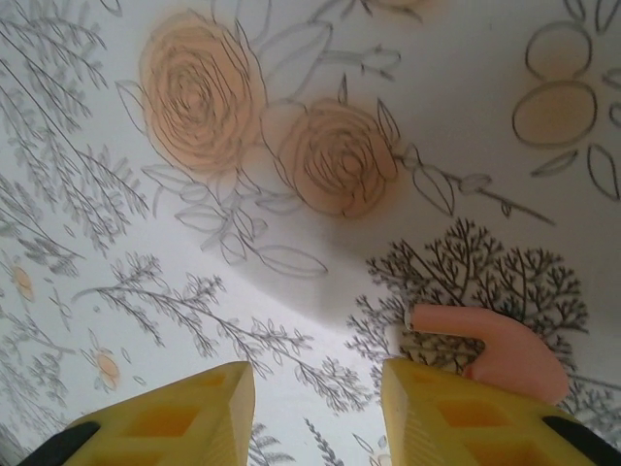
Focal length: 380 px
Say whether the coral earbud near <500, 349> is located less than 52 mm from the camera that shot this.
no

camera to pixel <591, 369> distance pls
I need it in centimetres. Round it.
8

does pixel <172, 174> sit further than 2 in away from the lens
yes

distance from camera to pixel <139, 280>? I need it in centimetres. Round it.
13

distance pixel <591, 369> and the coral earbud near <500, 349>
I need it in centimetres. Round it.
2

